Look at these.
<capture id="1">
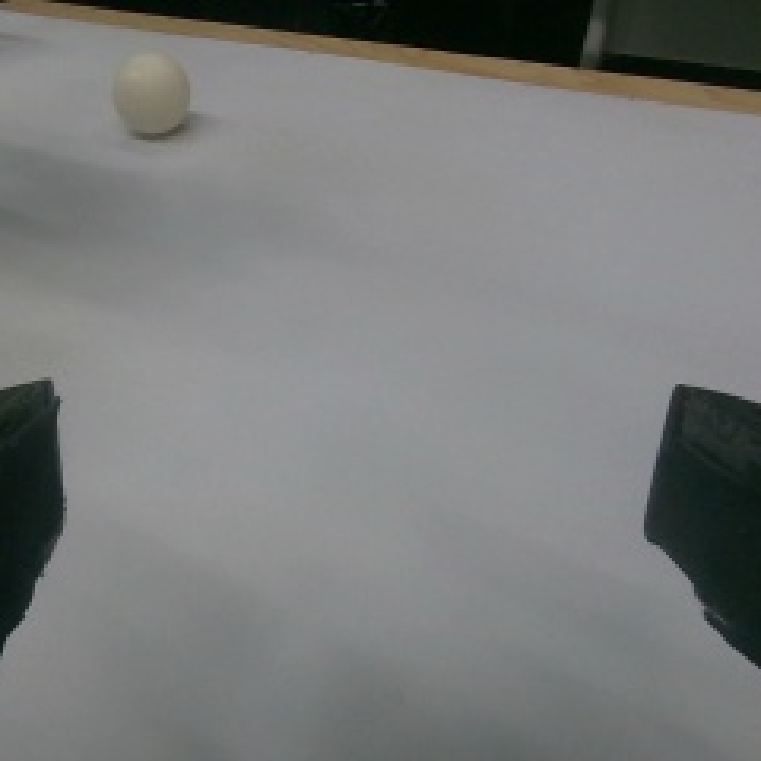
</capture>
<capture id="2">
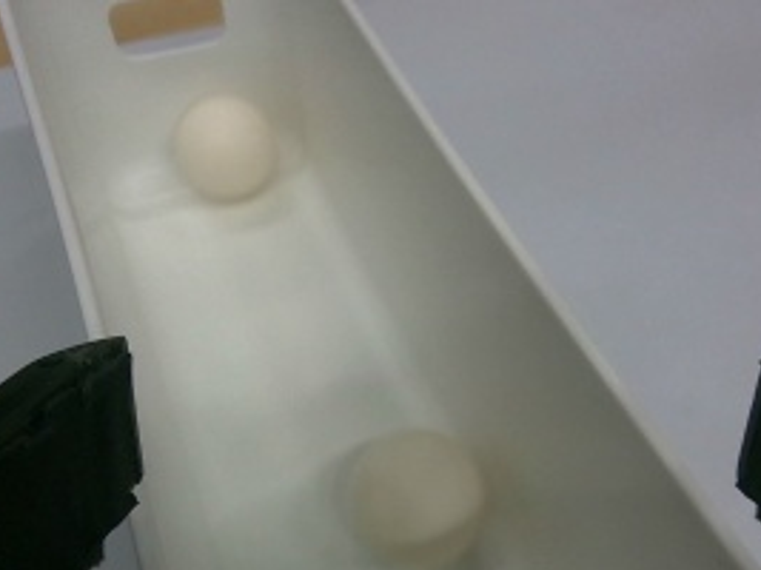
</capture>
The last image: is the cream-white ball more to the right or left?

left

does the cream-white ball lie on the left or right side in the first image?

left

